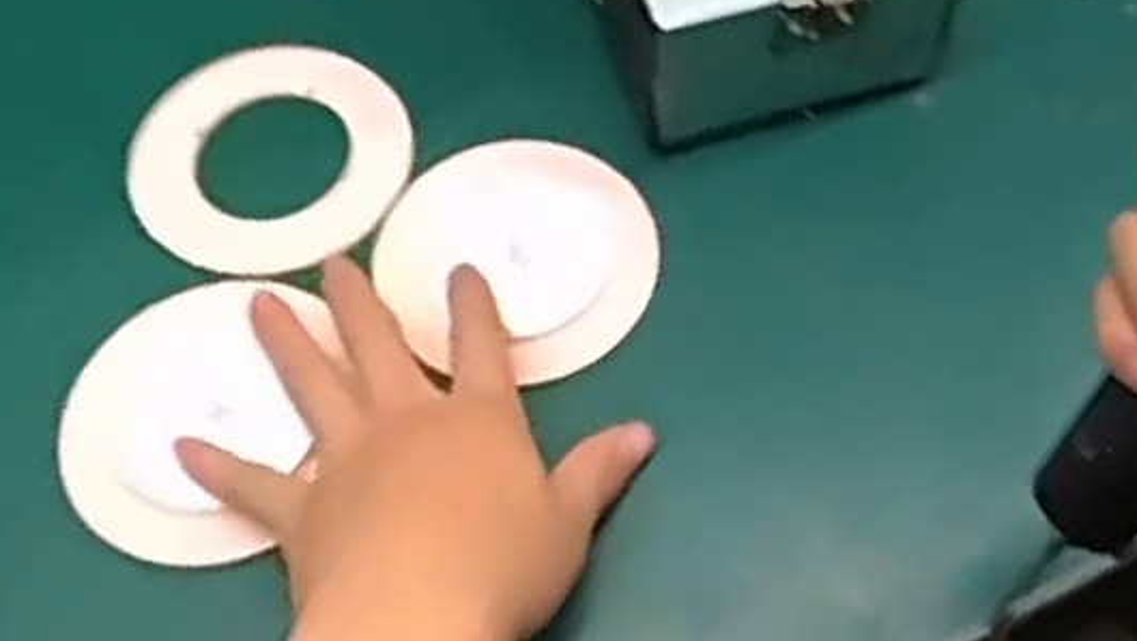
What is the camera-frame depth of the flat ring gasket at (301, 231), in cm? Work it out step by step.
Edges: (127, 162), (413, 162)
True size across the line of sight ≈ 11.0 cm
Apparent size = 413 − 127 = 286 px
Focal length ≈ 1470 px
Depth = focal length × true size ÷ apparent size = 1470 × 11.0 ÷ 286 = 56.5 cm
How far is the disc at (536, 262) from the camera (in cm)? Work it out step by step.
Edges: (371, 262), (660, 262)
True size across the line of sight ≈ 10.8 cm
Apparent size = 660 − 371 = 289 px
Depth = focal length × true size ÷ apparent size = 1470 × 10.8 ÷ 289 = 54.9 cm
